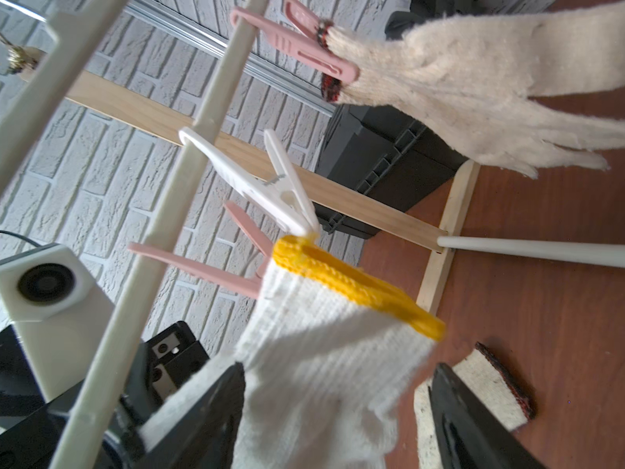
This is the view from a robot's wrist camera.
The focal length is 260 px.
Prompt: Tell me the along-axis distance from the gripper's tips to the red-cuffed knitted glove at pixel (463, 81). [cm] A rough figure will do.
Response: 9 cm

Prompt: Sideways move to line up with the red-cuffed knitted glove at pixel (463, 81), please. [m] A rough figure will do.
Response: right: 0.06 m

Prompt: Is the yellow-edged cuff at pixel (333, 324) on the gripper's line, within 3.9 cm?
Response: yes

